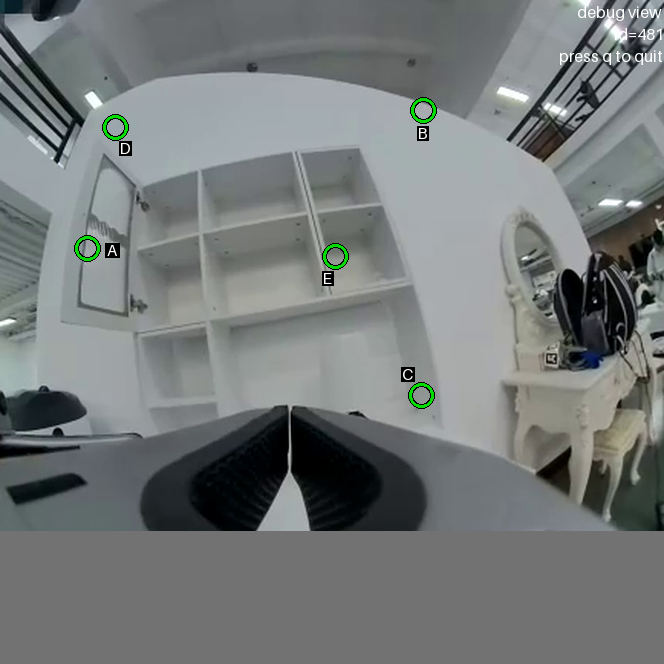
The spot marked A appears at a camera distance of 454 millimetres.
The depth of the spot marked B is 1626 millimetres.
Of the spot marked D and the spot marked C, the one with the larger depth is the spot marked D.
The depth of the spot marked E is 1069 millimetres.
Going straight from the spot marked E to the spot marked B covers 1443 millimetres.
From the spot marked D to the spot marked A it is 1783 millimetres.
